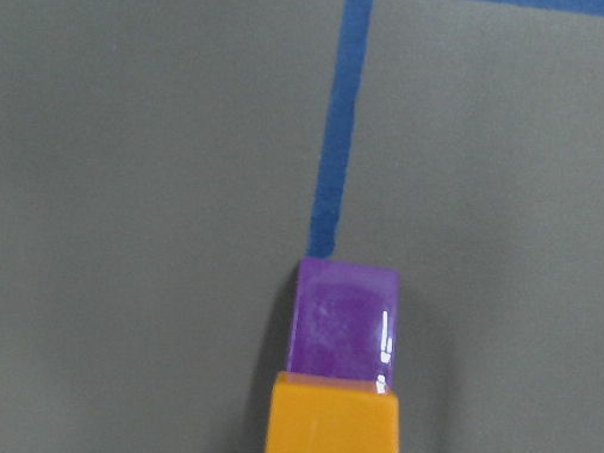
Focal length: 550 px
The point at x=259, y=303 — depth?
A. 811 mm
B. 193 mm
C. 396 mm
B.
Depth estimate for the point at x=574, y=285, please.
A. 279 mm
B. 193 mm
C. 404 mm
B.
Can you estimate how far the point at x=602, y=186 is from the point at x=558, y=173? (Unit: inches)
0.6 in
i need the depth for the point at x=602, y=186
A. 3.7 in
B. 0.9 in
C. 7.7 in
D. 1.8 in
C.
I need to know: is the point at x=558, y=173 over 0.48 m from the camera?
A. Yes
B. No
B.
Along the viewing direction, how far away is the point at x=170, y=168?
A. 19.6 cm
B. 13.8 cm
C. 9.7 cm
A.
